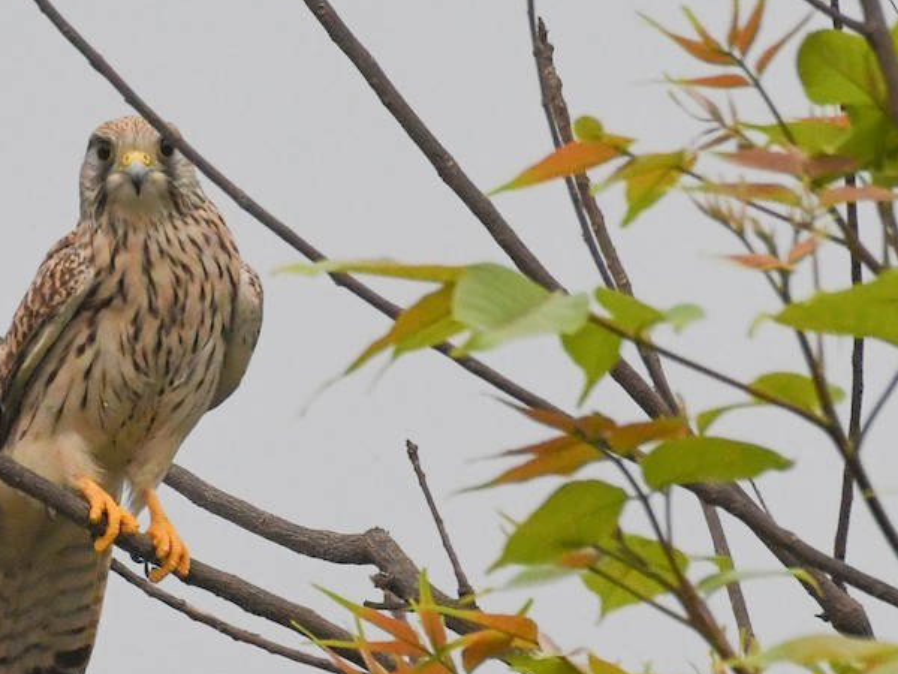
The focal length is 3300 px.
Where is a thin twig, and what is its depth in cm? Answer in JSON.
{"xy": [439, 523], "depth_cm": 147.4}
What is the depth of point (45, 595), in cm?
201.4
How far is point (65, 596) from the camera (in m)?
2.02
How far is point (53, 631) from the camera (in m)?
2.02
